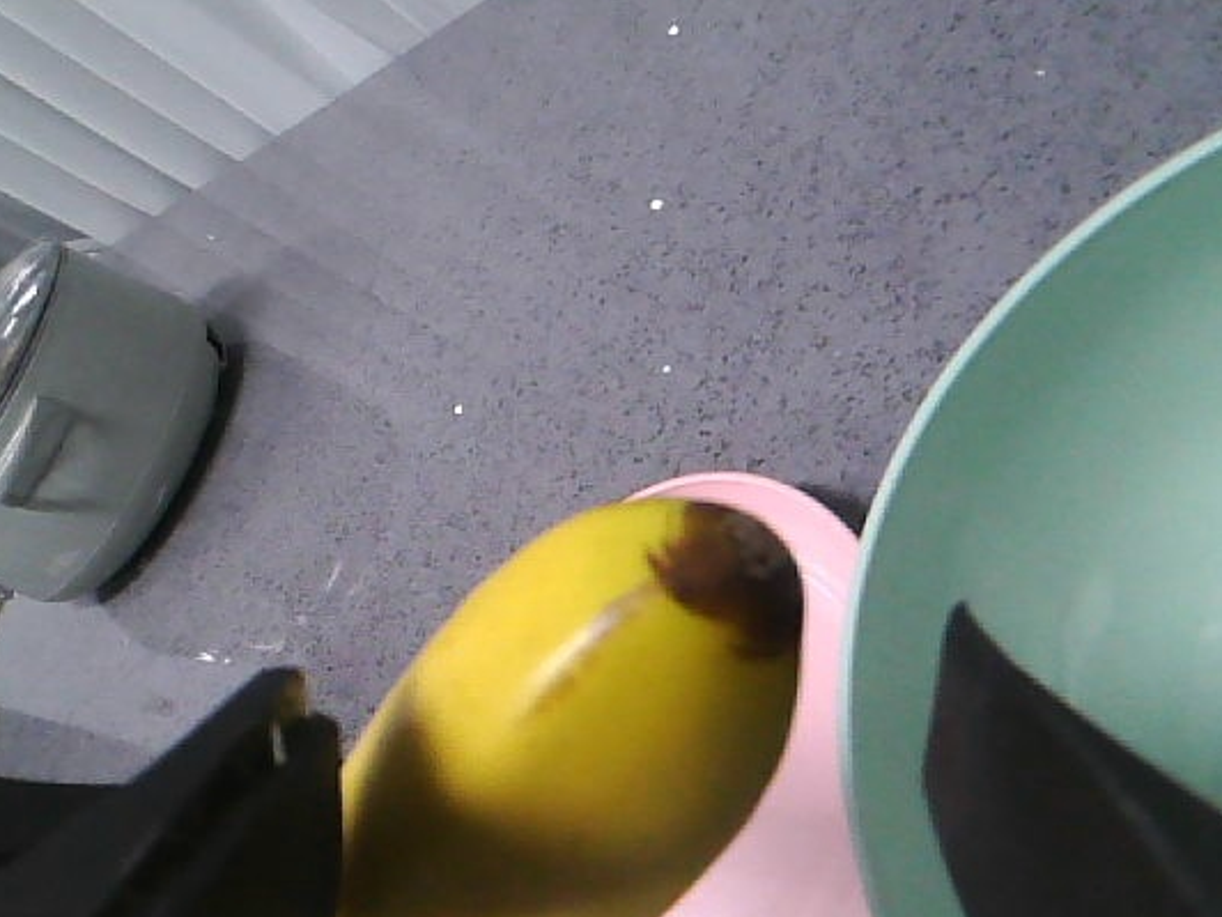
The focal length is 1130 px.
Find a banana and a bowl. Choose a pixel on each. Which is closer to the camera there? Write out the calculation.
Banana: pixel (577, 743), depth ≈ 10.3 cm
Bowl: pixel (1119, 479), depth ≈ 24.2 cm
Comparison: 10.3 < 24.2
Closer: banana
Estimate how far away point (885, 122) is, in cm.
43.8
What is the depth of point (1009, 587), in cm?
23.6
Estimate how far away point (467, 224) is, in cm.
67.3
